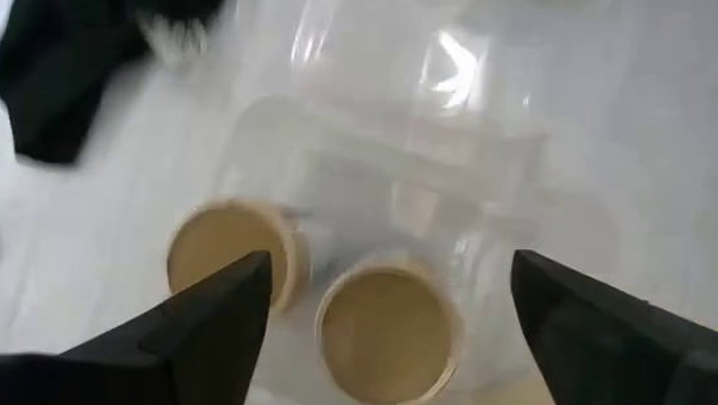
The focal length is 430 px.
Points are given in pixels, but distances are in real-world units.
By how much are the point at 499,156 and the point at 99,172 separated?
0.948ft

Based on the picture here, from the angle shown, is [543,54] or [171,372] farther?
[543,54]

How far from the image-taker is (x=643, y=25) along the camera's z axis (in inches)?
11.23

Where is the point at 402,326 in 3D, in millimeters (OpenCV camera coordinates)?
(17, 50, 171)

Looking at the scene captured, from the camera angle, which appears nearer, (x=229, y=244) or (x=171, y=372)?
(x=171, y=372)

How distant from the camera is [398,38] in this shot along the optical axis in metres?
0.299

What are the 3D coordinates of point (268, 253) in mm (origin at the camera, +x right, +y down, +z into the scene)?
(-23, 13, 106)

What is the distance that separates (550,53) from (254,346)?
0.282 m

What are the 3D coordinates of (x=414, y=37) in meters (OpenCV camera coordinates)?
(0.039, -0.116, 0.298)

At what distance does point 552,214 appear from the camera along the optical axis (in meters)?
0.283

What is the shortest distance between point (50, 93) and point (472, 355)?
342mm

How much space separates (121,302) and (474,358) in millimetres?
251

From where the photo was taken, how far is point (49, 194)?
0.316 metres

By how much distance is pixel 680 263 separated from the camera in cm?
27.6

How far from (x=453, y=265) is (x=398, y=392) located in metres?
0.132

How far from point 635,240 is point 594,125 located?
8.0cm

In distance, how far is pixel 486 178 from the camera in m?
0.288

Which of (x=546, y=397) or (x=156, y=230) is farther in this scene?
(x=156, y=230)

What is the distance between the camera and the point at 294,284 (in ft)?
0.588

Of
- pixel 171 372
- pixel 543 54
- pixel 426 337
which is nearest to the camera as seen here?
pixel 171 372

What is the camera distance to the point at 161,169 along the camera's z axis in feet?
1.015

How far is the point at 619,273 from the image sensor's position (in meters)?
0.278

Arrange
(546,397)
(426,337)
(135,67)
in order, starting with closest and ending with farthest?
(426,337) < (546,397) < (135,67)
